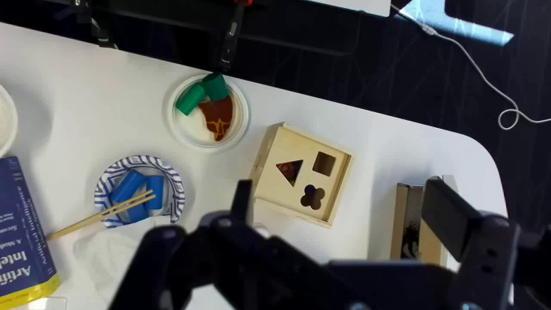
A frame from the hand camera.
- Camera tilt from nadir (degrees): 15
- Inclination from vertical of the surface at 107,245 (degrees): 70
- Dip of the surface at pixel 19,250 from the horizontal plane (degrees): 7
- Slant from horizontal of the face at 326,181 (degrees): 5
